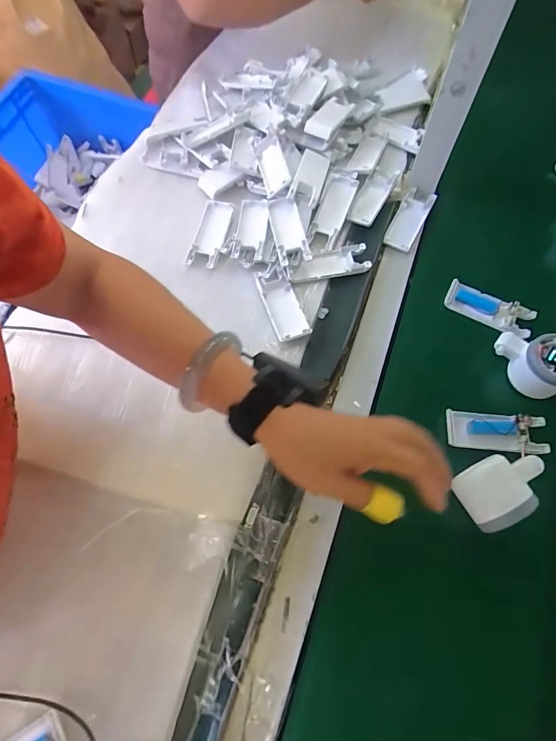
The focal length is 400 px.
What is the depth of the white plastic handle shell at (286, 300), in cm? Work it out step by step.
Endpoints: (267, 269), (297, 339)
True span ≈ 9.2 cm
Span in pixels = √((297 - 267)² + (339 - 269)²) = 76 px
Depth = focal length · true span / span in pixels = 400 · 9.2 / 76 = 48.4 cm
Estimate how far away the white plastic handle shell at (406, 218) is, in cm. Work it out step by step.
Endpoints: (431, 193), (402, 252)
True span ≈ 8.9 cm
Span in pixels = √((431 - 402)² + (252 - 193)²) = 66 px
Depth = focal length · true span / span in pixels = 400 · 8.9 / 66 = 53.9 cm
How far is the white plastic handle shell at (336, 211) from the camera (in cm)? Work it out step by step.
Endpoints: (341, 174), (311, 248)
True span ≈ 10.7 cm
Span in pixels = √((341 - 311)² + (248 - 174)²) = 80 px
Depth = focal length · true span / span in pixels = 400 · 10.7 / 80 = 53.5 cm
